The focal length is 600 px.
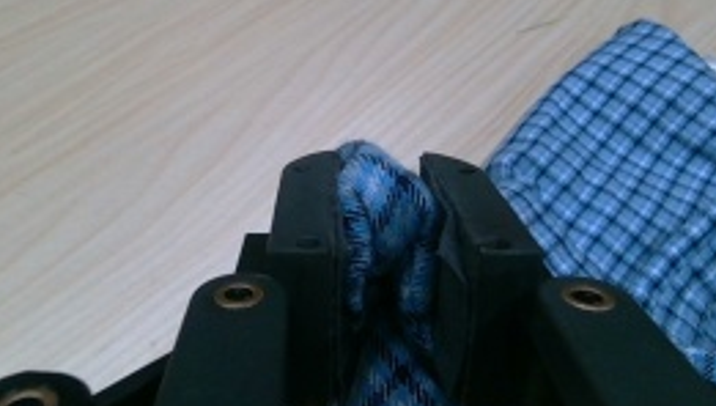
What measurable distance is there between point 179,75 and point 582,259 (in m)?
0.21

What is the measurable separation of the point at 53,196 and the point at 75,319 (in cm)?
6.5

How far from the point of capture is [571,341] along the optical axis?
0.07m

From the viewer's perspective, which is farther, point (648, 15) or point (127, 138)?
point (648, 15)

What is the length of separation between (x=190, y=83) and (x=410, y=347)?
247 mm

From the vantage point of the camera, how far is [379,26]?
33.3 cm

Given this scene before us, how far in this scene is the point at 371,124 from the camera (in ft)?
0.95

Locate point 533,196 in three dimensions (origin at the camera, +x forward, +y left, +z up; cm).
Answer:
(24.6, -7.1, 0.3)

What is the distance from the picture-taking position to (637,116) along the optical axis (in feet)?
0.85

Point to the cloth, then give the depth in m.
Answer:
(709, 204), 0.236 m

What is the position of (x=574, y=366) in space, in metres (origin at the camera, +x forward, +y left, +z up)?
(0.062, -0.022, -0.016)

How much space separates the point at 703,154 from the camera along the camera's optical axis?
24.8 centimetres

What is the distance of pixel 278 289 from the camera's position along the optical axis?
2.85 inches

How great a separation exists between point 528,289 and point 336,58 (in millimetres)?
258

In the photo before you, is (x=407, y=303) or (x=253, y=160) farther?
(x=253, y=160)

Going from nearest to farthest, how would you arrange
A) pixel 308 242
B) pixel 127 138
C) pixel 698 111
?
pixel 308 242 < pixel 698 111 < pixel 127 138

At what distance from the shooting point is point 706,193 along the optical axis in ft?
0.79

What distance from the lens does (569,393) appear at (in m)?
0.06
